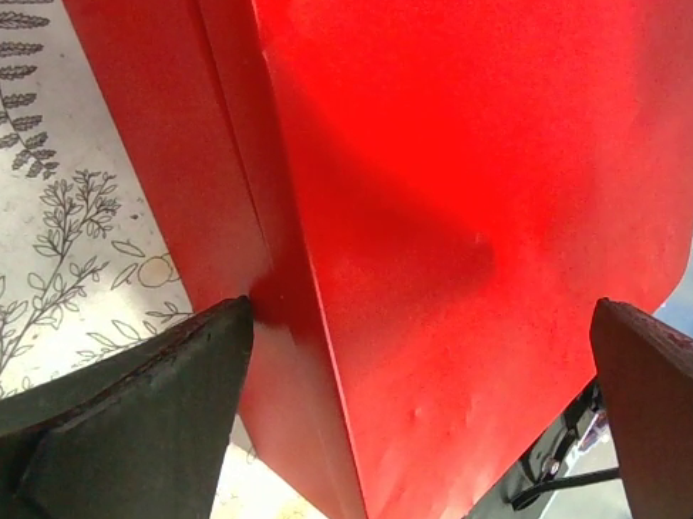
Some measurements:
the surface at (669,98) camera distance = 19.9 cm
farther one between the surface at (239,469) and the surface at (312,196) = The surface at (239,469)
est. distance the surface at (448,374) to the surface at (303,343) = 4.7 cm
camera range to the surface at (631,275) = 23.1 cm
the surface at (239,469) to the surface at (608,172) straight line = 16.2 cm
